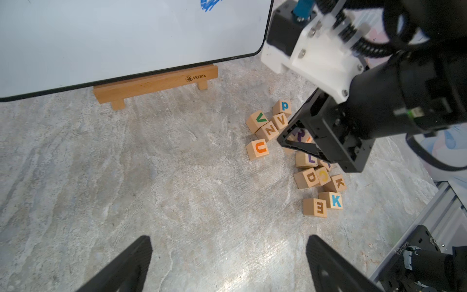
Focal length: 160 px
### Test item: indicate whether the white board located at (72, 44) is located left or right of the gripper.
left

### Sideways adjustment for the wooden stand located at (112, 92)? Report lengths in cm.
16.8 to the left

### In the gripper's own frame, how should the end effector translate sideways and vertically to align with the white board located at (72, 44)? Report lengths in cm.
18.9 to the left, then 10.5 up

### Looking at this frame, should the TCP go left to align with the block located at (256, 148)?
no

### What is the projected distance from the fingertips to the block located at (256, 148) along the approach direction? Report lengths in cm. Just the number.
20.9

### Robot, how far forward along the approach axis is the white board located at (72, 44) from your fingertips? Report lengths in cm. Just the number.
16.5

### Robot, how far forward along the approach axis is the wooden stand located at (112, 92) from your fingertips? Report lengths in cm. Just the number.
18.1

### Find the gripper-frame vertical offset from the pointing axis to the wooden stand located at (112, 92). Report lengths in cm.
5.0 up

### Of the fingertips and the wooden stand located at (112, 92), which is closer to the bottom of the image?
the fingertips

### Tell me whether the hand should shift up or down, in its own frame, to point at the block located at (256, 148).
down

